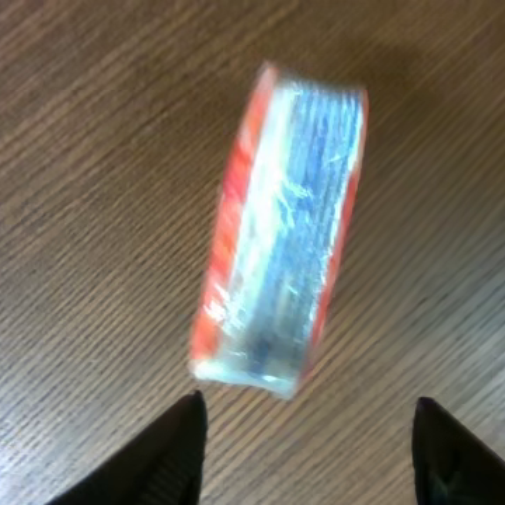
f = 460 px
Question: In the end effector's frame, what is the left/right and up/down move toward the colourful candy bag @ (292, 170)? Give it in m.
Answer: 0.004 m left; 0.042 m up.

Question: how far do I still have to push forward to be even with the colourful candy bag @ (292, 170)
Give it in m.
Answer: About 0.039 m.

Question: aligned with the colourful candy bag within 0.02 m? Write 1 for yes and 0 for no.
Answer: 0

